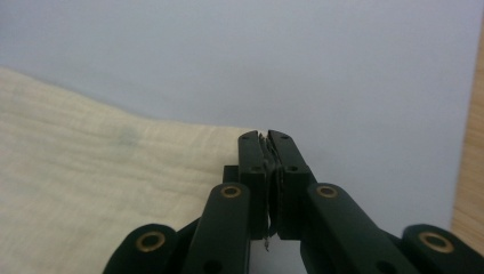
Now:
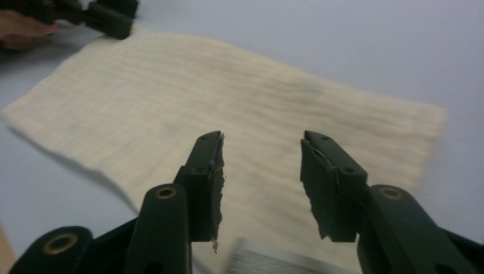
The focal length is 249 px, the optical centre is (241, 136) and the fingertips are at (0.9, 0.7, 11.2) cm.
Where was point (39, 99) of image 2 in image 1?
out of view
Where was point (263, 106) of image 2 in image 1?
[64, 168]
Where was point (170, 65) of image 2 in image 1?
out of view
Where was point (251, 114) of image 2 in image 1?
[49, 181]
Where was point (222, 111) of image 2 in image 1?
[8, 177]
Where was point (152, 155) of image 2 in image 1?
out of view
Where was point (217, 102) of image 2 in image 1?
[4, 162]
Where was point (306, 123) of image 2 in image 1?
[120, 188]
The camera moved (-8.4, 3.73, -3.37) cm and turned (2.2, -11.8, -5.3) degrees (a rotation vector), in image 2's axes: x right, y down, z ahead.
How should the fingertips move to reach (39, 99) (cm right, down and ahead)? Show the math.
In image 1: out of view, so can't triangulate
Estimated depth ≈ 22.7 cm
Right of the camera ≈ -18.6 cm
Down from the camera ≈ -3.4 cm
Offset = (right, down, depth) − fingertips = (-18.6, -3.4, 22.7) − (0.9, 0.7, 11.2) = (-19.5, -4.1, 11.5) cm
Would closing now pinch that exact spot? no
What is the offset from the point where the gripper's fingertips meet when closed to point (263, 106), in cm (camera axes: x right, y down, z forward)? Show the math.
In image 1: (64, 168)
Lens distortion: small
With the camera's turn undone = (64, 168) rotated by (-2.2, 11.8, 5.3) degrees = (129, 161)
Disparity in x = 129 − 263 = -134 px
Pixels from centre = 129 − 241 = -112 px
Depth = (focal length × move right − pixels from centre × move ahead) ÷ disparity = (249 × (-8.4) − (-112) × (-3.37)) ÷ (-134) = (-2091.6 − 377.44) ÷ (-134) = -2469.04 ÷ (-134) = 18.4 cm
Right of the camera = (x − centre x) × depth ÷ focal length = (263 − 241) × 18.4 ÷ 249 = 1.6 cm
Down from the camera = (y − centre y) × depth ÷ focal length = (106 − 136) × 18.4 ÷ 249 = -2.2 cm
Offset = (right, down, depth) − fingertips = (1.6, -2.2, 18.4) − (0.9, 0.7, 11.2) = (0.7, -2.9, 7.2) cm
Would closing now pinch that exact spot? no
